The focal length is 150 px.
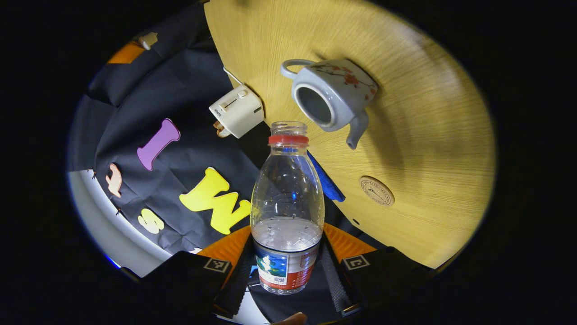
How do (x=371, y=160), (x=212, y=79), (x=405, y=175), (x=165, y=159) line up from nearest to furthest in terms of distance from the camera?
(x=405, y=175), (x=371, y=160), (x=212, y=79), (x=165, y=159)

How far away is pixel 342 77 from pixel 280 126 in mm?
84

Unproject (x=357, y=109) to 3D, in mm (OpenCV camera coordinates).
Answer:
(63, -56, 110)

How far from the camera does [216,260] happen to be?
2.45 inches

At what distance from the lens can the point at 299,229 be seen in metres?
0.092

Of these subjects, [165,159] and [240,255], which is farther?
[165,159]

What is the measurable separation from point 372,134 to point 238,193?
1.955ft

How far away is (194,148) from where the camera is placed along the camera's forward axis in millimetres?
528

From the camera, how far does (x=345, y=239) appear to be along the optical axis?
0.320ft

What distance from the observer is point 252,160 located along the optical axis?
2.009ft

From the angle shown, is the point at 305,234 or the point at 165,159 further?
the point at 165,159

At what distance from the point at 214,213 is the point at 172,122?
54.0 centimetres

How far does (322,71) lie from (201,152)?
607mm

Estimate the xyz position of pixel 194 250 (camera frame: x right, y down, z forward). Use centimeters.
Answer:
(-64.4, 67.0, 64.4)

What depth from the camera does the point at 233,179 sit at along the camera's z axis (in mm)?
613

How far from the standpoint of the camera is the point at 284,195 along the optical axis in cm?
9.4

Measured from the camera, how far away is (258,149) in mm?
613

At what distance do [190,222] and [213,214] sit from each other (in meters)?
0.200

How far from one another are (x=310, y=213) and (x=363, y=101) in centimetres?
12.2

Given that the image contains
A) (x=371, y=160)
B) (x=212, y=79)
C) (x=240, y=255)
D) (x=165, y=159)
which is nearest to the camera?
(x=240, y=255)

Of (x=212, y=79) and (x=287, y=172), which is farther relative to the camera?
(x=212, y=79)

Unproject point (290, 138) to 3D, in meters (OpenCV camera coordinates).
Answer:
(0.002, -0.020, 0.099)

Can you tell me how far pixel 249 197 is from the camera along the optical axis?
0.629 meters
